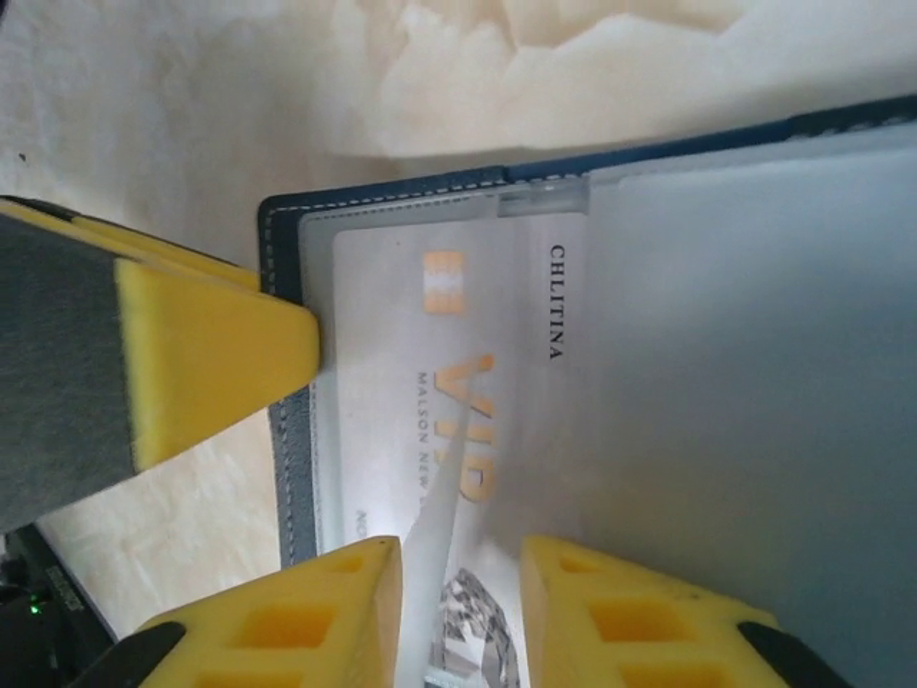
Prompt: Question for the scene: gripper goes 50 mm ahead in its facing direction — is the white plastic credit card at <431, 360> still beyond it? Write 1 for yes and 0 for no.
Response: 0

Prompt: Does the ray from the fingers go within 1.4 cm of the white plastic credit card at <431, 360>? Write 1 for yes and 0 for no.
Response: 0

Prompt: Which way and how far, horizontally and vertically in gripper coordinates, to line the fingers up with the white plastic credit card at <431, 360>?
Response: left by 5 mm, up by 25 mm

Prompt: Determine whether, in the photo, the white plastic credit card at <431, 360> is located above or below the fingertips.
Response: above

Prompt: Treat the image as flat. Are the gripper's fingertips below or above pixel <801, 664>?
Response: above

